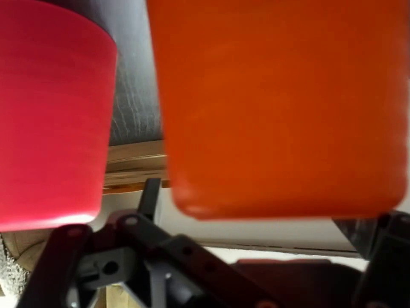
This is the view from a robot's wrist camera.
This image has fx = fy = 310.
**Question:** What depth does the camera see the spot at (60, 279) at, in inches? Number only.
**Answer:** 3.2

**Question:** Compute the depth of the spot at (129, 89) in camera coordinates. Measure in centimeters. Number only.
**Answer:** 21.8

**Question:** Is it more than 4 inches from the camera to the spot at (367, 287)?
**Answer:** No.

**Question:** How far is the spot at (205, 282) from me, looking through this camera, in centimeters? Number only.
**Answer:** 7.8

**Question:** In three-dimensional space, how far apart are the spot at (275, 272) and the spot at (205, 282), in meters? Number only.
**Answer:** 0.024

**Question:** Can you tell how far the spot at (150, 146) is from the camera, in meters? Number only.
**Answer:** 0.336

